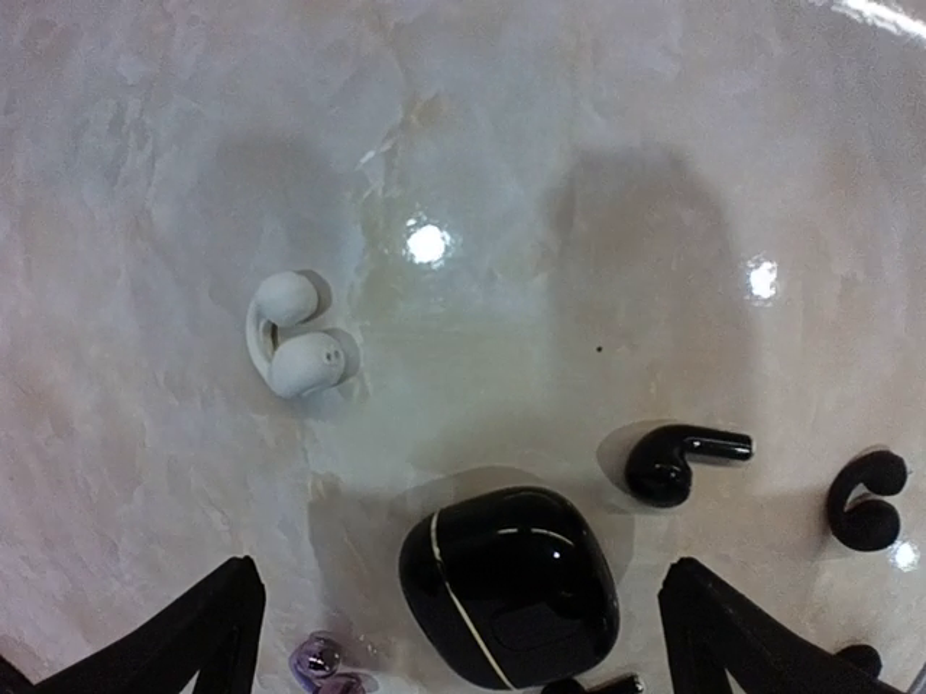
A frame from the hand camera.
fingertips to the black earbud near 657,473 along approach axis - 1.2 centimetres
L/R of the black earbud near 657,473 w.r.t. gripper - right
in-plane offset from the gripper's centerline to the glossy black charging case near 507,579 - right: 0.9 centimetres; up: 0.4 centimetres
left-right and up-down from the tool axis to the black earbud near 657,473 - right: 4.1 centimetres; up: 2.2 centimetres
